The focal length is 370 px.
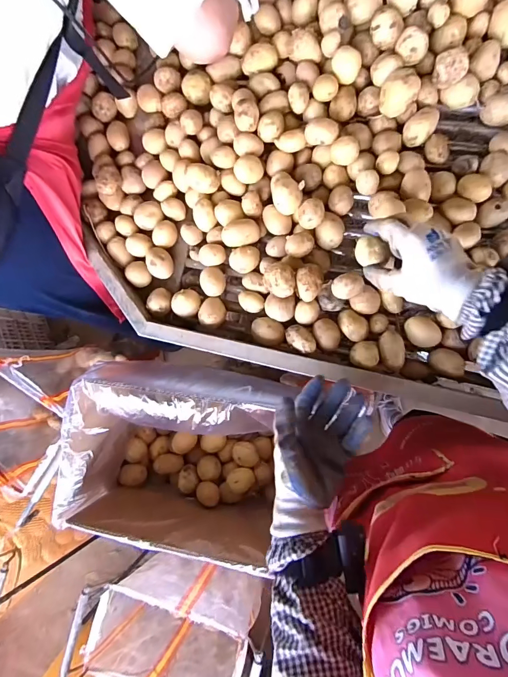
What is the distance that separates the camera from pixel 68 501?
1.972 feet

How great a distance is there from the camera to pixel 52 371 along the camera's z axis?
44.56 inches

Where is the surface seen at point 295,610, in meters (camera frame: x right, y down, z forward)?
(0.042, 0.277, 0.377)

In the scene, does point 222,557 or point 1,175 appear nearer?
point 1,175

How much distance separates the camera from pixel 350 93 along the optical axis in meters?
0.546

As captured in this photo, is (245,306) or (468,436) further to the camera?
(468,436)

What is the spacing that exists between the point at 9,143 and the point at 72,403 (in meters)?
0.375

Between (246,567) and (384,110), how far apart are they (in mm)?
699

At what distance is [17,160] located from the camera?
486 mm

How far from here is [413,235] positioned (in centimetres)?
39.7

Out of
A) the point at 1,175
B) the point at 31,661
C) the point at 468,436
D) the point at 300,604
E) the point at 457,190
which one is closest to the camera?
the point at 300,604

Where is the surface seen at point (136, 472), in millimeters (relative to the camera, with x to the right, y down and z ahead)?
(-240, 275, 760)

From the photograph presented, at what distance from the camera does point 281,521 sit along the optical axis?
42.2cm

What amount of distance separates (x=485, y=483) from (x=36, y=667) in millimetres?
2088

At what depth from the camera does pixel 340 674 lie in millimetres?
356

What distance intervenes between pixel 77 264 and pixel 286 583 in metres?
0.548

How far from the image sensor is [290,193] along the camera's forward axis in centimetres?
53.1

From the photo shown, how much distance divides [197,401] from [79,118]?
54.5cm

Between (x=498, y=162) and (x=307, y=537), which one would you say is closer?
(x=307, y=537)

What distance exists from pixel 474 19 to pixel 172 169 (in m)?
0.488

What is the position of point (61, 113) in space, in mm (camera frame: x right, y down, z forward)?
(-286, -334, 552)

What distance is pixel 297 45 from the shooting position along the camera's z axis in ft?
1.779

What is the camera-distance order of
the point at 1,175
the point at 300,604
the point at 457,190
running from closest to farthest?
1. the point at 300,604
2. the point at 1,175
3. the point at 457,190
